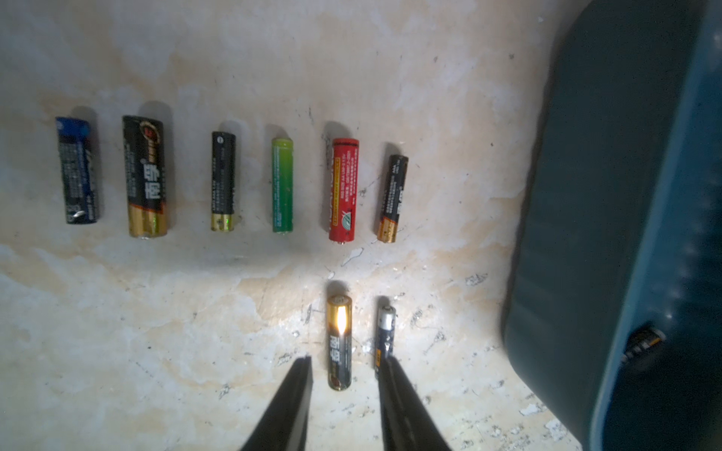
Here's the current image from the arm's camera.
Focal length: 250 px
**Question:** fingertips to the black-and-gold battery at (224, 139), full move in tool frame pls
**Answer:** Left 5.7 cm, up 6.9 cm, forward 5.5 cm

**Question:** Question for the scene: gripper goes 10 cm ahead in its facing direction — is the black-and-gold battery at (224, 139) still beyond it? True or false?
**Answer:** False

